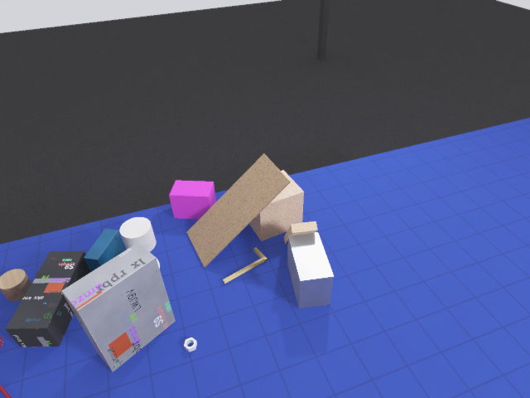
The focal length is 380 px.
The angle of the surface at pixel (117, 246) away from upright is 0°.
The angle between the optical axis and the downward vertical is 50°.
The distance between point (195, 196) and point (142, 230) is 4.6 in.
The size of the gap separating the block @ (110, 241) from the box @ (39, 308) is 0.4 in.
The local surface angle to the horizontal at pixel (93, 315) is 90°.
